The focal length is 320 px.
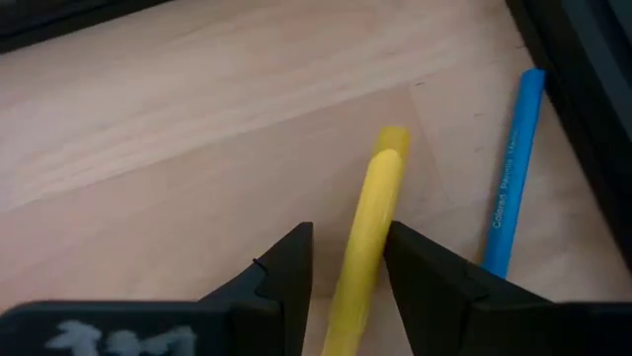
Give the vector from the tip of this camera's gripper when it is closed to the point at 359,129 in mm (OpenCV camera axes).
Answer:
(4, -36, 4)

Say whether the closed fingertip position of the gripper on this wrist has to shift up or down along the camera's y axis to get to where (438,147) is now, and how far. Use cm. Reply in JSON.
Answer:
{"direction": "up", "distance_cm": 2.9}

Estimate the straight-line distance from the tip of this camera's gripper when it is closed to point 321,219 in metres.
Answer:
0.010

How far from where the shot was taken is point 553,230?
0.340 feet

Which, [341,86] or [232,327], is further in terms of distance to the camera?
[341,86]

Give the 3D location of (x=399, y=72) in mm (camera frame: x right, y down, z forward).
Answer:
(30, -38, 115)

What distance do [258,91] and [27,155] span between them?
0.092 m

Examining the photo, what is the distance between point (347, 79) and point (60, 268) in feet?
0.406

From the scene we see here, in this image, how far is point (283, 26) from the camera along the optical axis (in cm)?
12.1

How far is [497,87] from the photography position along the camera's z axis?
112 mm

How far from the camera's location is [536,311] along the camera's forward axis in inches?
1.61

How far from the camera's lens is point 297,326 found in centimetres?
7.6

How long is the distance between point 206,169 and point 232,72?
0.038 m

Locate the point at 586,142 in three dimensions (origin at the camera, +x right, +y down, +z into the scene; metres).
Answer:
(0.089, -0.012, 0.104)

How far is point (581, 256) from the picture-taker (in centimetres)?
10.2

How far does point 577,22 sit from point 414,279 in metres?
0.100

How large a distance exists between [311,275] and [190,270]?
1.79 inches

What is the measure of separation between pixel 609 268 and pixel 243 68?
142 millimetres

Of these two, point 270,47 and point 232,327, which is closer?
point 232,327

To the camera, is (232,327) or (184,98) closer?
(232,327)

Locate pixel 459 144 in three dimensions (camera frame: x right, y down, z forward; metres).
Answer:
(0.049, -0.012, 0.110)

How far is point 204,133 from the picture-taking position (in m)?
0.117

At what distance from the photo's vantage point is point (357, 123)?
0.372 ft

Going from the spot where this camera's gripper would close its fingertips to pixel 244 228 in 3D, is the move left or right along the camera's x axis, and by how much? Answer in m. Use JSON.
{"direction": "left", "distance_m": 0.036}

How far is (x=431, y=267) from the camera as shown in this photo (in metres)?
0.071
